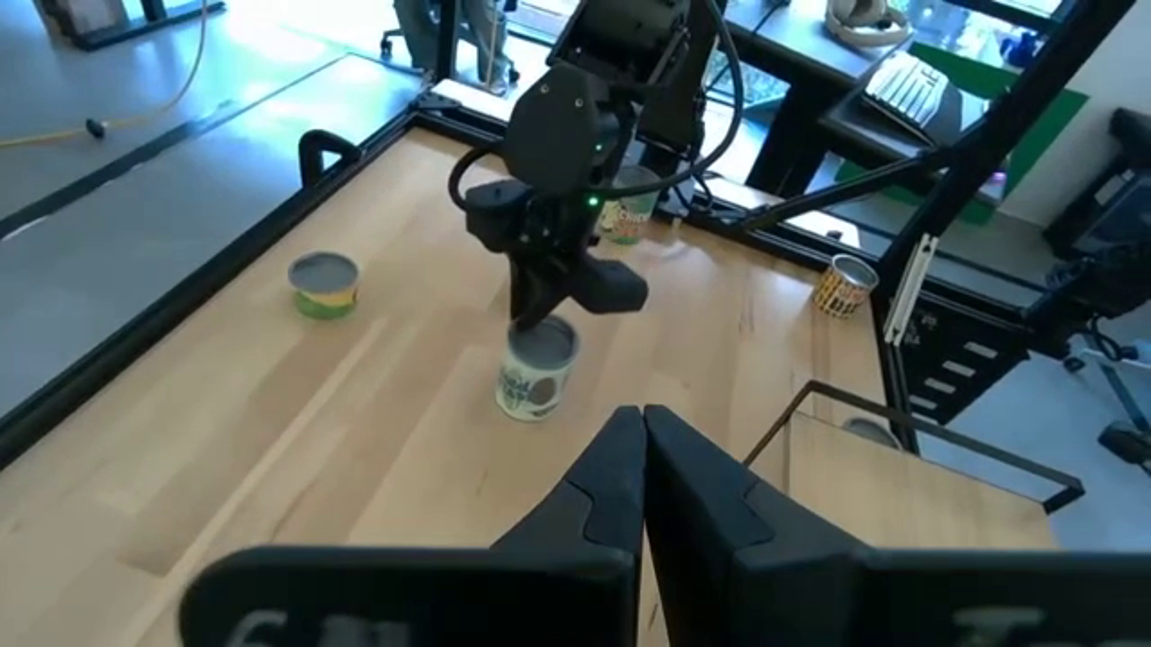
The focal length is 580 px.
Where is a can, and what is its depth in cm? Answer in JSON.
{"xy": [542, 353], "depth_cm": 51.0}
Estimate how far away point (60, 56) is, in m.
2.264
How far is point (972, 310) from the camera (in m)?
0.844
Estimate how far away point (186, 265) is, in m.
1.698
